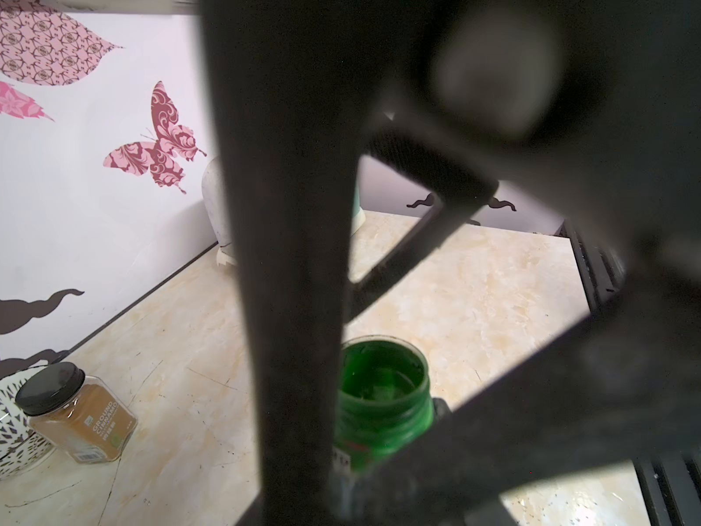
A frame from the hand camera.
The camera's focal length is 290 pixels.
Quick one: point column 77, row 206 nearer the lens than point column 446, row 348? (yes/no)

No.

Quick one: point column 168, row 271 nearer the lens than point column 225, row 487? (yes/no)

No.

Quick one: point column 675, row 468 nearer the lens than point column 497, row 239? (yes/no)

Yes.

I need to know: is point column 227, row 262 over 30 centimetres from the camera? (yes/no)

Yes.

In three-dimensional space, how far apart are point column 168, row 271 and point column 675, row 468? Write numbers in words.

Seventy-nine centimetres.

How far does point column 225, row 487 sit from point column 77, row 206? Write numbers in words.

Forty-five centimetres.

